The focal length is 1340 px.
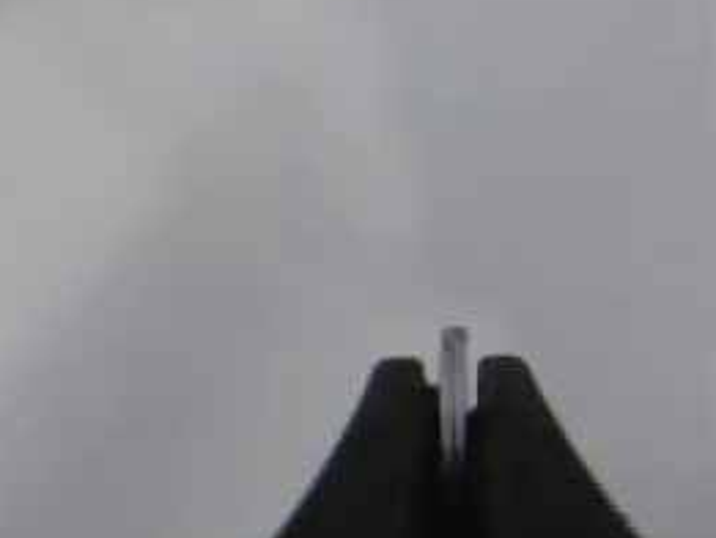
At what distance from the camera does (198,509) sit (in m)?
0.338

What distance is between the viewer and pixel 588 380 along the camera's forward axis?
0.316 meters

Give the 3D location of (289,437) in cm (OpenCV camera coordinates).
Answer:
(-1.7, 4.1, 33.9)

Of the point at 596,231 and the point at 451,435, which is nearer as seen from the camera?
the point at 451,435

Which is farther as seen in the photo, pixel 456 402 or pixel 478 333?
pixel 478 333

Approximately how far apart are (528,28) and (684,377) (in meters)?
0.122

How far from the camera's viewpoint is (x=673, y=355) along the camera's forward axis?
311 mm

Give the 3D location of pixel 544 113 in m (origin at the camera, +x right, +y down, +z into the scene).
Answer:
(0.051, -0.042, 0.361)

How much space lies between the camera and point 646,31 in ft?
1.191

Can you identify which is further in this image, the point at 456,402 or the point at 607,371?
the point at 607,371

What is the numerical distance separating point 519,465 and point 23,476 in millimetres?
287

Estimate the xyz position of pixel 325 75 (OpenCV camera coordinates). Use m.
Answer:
(-0.010, -0.058, 0.400)

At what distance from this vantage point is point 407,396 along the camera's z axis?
0.108 meters

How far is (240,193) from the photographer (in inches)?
15.28

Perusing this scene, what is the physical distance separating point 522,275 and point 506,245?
10 mm

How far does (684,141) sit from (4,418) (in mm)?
196

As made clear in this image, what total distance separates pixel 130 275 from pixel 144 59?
0.272ft

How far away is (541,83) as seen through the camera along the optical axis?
367mm

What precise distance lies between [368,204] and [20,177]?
0.121 meters

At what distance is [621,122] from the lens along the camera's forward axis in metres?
0.350

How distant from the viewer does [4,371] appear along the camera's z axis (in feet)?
1.263
